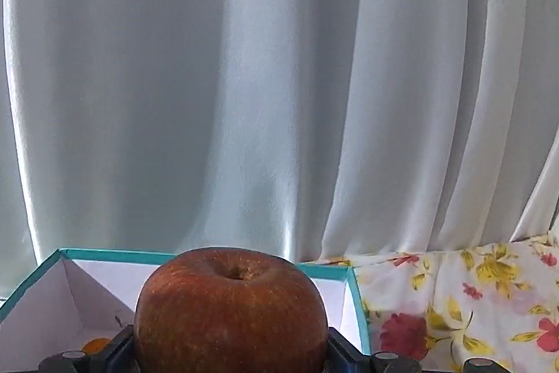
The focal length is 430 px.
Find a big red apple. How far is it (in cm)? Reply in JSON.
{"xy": [230, 344], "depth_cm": 10.3}
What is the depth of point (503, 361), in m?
0.365
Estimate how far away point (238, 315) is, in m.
0.106
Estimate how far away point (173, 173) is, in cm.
46.1
